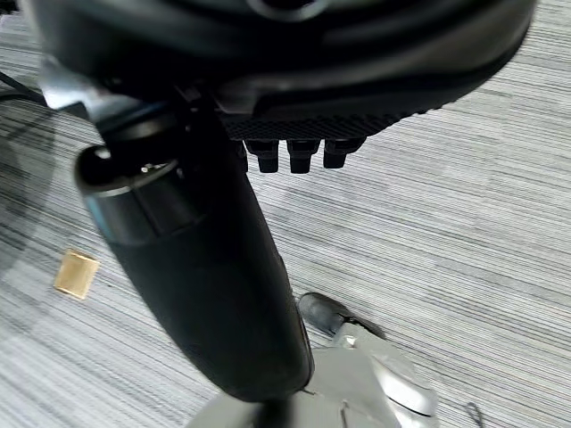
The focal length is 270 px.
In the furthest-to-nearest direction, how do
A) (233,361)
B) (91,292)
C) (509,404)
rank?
(91,292) > (509,404) > (233,361)

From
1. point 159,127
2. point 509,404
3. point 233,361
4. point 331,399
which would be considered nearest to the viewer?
point 159,127

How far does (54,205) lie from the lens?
2.686 feet

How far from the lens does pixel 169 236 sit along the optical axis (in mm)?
52

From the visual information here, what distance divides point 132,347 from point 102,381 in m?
0.113

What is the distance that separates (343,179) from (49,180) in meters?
0.899

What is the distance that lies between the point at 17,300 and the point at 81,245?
0.844 feet

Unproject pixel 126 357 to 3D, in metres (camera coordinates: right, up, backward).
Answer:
(-0.389, -0.330, -0.665)

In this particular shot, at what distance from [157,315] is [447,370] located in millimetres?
669

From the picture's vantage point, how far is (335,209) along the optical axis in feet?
2.088

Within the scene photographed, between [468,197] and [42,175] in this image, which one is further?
[42,175]

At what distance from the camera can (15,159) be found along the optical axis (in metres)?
0.905

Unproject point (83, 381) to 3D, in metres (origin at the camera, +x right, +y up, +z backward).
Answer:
(-0.505, -0.398, -0.676)

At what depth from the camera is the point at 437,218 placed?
593 millimetres

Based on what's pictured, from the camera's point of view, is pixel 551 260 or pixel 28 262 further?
pixel 28 262

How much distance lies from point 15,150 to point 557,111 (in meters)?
1.546

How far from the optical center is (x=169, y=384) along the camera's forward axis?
2.066ft

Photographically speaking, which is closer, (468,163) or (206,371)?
(206,371)

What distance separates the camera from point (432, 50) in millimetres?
46

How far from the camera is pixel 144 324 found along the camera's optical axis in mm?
671

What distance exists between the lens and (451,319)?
56.3cm

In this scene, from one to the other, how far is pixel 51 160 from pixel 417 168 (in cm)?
108.0

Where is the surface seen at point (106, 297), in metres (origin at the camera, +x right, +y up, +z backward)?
(-0.467, -0.196, -0.710)
